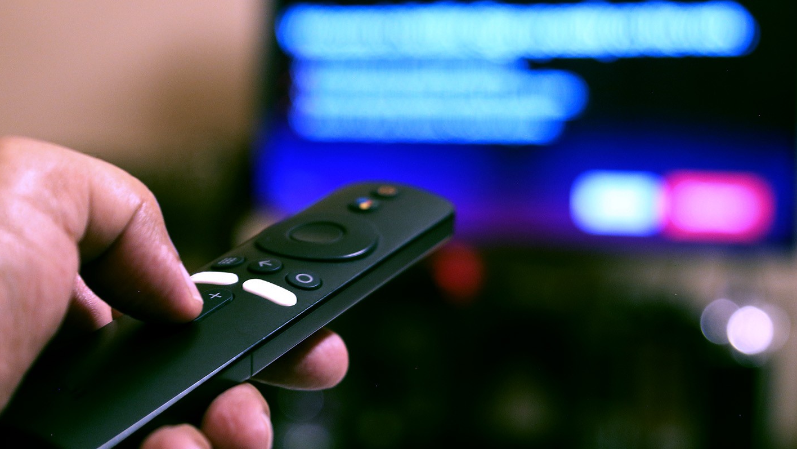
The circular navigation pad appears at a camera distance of 231 mm.
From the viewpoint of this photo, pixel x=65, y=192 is 191 mm away.
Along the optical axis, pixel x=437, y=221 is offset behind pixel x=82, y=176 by 44 mm.
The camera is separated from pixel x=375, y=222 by 236 mm.
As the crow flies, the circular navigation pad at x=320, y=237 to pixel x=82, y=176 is 59 mm.
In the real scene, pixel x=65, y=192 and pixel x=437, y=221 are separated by 87 mm, point to point.
